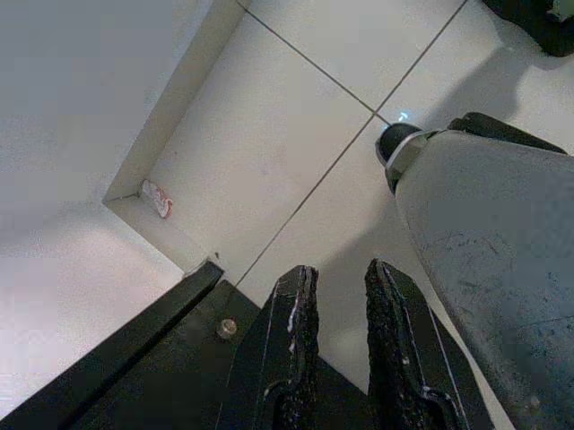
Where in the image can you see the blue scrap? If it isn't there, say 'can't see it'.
can't see it
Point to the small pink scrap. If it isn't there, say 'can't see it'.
[155, 198]
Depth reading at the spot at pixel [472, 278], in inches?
Maybe 3.9 inches.
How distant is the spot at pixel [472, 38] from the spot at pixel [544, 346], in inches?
It's about 22.8 inches.
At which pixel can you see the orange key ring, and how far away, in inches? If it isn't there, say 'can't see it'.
can't see it
